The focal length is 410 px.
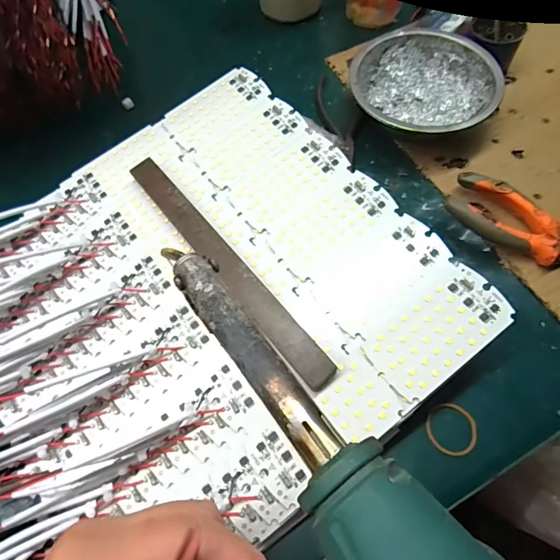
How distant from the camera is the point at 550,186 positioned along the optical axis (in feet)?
1.13

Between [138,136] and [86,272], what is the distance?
4.88 inches

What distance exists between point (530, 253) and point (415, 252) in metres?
0.11

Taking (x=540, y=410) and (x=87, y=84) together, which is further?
(x=87, y=84)

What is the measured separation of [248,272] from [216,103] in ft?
0.54

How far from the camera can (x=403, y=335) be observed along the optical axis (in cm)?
25.5

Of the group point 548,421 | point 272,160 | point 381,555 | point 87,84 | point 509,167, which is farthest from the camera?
point 87,84

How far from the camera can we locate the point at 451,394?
0.28 meters

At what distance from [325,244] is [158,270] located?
119mm

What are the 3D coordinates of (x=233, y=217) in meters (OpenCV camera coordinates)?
(-0.035, -0.046, 0.303)

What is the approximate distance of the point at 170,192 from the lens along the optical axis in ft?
1.00

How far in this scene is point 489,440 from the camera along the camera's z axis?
0.26m

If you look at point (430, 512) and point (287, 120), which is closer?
point (430, 512)

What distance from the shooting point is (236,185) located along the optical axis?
313 mm

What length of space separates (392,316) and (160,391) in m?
0.16

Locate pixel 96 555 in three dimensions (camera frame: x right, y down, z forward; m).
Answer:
(-0.062, 0.093, 0.138)

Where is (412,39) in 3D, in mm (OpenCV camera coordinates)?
(123, -224, 382)

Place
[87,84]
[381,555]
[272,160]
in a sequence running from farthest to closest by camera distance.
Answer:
[87,84]
[272,160]
[381,555]

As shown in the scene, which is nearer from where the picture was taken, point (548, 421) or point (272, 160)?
point (548, 421)

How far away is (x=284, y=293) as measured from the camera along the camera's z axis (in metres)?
0.27

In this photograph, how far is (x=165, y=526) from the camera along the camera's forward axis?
5.81 inches

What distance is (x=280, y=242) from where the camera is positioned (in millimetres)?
289

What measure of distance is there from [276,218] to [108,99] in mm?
253
